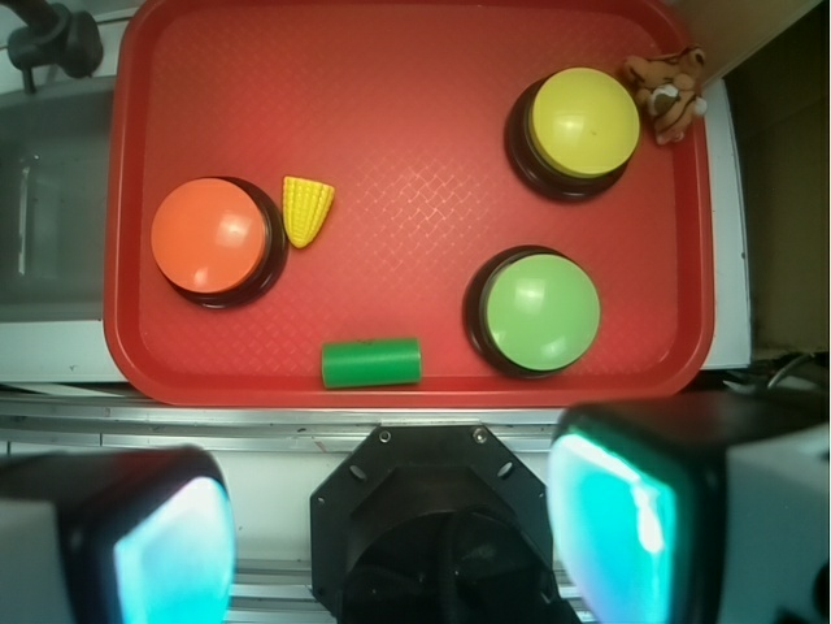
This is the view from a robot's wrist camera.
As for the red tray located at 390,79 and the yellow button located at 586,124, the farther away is the red tray.
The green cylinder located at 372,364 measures 1.2in across.
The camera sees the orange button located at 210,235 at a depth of 10.2in.
